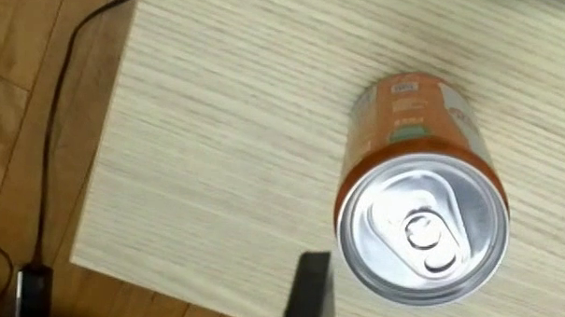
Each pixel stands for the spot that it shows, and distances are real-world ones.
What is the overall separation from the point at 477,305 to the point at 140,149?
17.9 centimetres

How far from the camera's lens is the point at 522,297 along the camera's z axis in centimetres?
32.5

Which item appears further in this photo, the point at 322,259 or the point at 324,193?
the point at 324,193

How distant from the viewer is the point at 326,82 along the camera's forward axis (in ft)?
0.999

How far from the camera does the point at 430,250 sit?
0.208 meters

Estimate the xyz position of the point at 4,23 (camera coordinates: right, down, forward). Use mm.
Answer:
(-403, -196, 1104)

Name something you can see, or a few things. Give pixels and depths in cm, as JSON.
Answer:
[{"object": "orange can", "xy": [421, 225], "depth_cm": 20.6}]

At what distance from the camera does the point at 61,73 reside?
1117 mm

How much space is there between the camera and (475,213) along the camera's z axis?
0.671 ft

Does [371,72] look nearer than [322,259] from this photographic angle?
No

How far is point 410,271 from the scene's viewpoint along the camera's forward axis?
0.696 feet

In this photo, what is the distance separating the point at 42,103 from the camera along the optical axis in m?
1.139

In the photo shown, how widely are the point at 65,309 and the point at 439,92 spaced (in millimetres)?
1132

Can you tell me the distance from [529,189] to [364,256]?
0.131 meters

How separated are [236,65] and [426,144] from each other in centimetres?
12.8

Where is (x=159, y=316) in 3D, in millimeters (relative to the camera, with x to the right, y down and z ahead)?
(-215, 282, 1244)

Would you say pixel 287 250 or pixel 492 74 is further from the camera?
pixel 287 250

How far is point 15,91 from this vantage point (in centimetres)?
114.0
